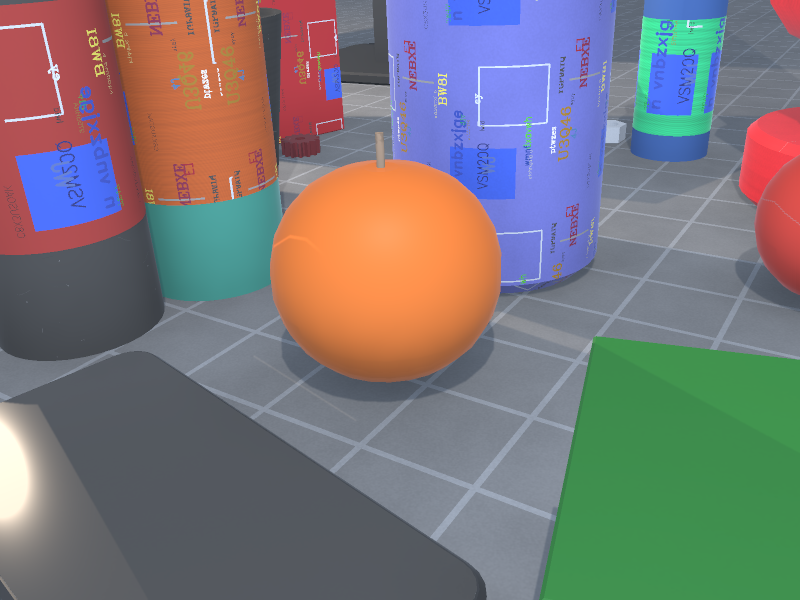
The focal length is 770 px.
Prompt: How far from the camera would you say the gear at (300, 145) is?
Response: 481 mm

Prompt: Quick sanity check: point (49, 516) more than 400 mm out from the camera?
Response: no

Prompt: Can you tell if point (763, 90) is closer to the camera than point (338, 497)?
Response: no

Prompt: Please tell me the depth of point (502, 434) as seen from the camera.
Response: 219 mm

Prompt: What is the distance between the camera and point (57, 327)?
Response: 261 mm

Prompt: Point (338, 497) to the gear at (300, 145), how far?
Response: 333 mm

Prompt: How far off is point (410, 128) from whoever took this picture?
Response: 283 mm

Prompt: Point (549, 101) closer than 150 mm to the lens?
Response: no

